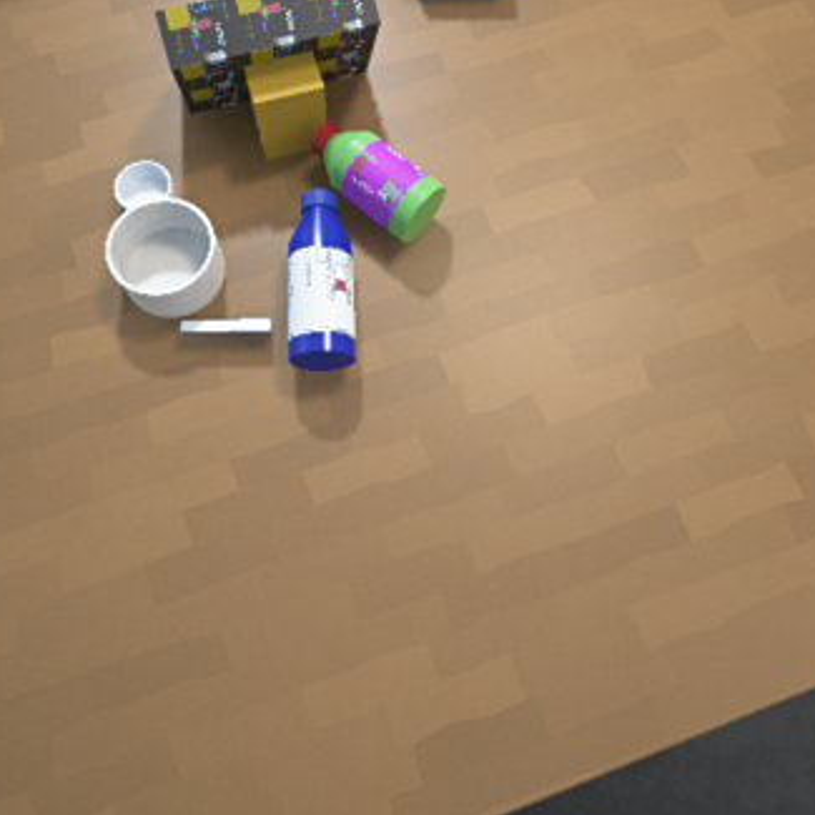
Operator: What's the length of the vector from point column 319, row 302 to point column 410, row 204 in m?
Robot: 0.108
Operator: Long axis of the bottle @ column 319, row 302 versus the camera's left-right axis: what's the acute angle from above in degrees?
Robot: 87
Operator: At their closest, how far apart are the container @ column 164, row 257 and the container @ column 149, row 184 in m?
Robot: 0.009
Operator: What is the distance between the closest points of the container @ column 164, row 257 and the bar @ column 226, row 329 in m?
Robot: 0.014
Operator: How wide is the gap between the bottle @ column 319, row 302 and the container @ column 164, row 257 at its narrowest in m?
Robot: 0.056
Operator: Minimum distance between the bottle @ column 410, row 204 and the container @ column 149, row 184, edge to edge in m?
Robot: 0.121
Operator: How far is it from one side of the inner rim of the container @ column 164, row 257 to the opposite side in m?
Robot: 0.078
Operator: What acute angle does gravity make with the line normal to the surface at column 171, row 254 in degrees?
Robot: 0
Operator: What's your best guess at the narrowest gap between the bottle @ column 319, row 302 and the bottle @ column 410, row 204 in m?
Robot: 0.007
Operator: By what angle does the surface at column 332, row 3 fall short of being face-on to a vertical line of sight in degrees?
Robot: 21
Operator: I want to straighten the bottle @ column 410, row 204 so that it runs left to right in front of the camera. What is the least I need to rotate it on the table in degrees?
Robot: 41
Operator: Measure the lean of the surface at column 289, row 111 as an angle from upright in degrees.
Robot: 0
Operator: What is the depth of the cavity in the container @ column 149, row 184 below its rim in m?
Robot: 0.019
